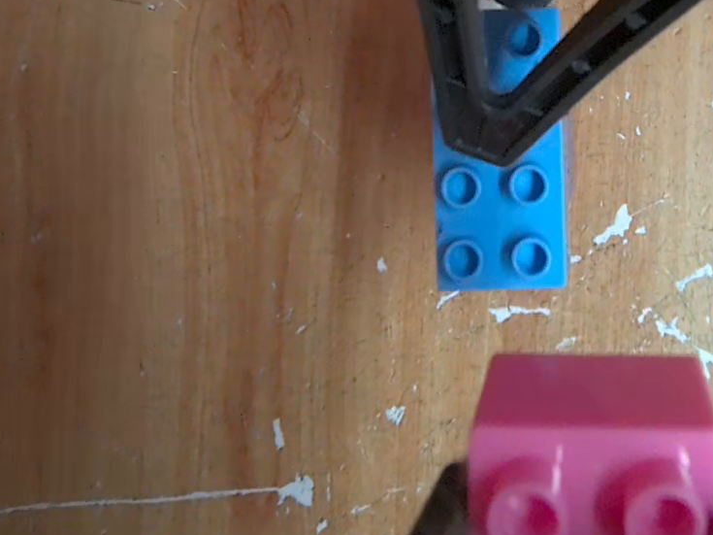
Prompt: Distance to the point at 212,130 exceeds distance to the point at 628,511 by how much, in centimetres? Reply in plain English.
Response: 19.0cm, approximately.

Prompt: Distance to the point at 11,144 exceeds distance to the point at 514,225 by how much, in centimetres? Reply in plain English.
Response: 13.6cm, approximately.

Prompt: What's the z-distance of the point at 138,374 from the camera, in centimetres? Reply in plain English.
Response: About 28.9cm from the camera.

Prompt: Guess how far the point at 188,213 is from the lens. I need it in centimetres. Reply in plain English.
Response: It's 27.2cm away.

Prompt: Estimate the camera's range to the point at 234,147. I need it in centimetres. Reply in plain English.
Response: It's roughly 26.2cm from the lens.

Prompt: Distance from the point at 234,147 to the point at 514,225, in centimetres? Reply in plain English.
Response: Close to 13.7cm.

